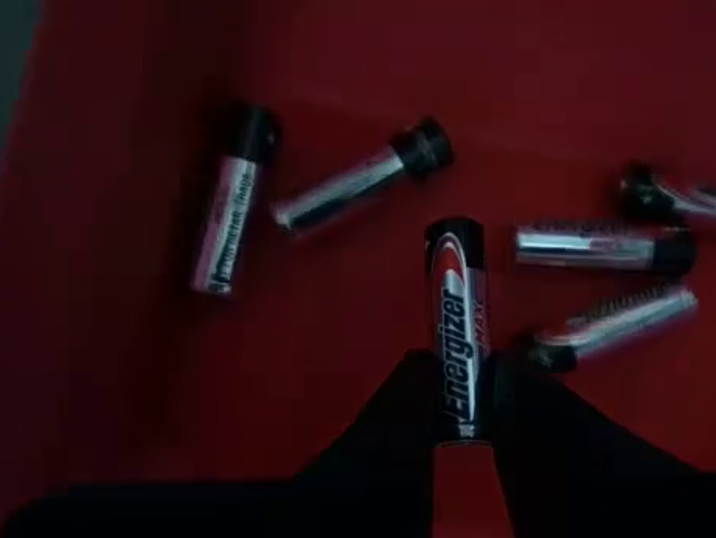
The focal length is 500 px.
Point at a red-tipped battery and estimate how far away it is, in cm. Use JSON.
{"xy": [662, 199], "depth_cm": 13.5}
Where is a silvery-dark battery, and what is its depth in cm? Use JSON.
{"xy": [252, 123], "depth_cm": 12.7}
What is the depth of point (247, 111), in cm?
12.8
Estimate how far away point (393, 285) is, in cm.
13.8
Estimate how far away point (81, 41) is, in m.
0.083
